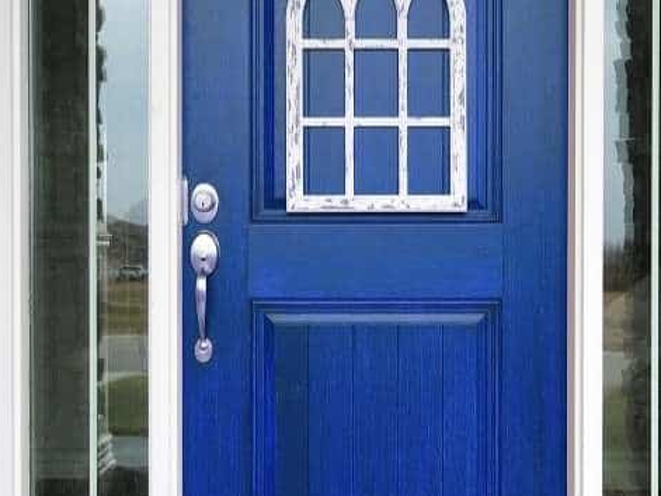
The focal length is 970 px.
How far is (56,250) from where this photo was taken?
219 centimetres

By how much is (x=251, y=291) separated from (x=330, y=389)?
29cm

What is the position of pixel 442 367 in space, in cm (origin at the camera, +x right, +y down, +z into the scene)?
(26, 28, 223)

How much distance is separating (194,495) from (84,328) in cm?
46

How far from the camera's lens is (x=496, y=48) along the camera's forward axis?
221cm

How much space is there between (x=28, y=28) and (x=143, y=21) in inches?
9.9

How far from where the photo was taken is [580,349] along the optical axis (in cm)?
213

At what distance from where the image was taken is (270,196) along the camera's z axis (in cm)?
225

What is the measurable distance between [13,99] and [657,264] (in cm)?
147

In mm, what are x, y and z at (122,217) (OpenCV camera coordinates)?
(-462, -69, 2191)

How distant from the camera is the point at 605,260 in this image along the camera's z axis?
7.08 feet

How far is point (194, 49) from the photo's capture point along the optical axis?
7.31 feet

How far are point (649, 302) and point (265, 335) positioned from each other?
2.87ft

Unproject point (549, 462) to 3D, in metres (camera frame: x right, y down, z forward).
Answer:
(0.51, 0.50, 2.22)

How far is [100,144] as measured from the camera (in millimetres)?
2191

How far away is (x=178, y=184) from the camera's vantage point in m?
2.19

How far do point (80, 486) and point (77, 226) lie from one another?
58 cm

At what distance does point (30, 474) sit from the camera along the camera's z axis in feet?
7.22
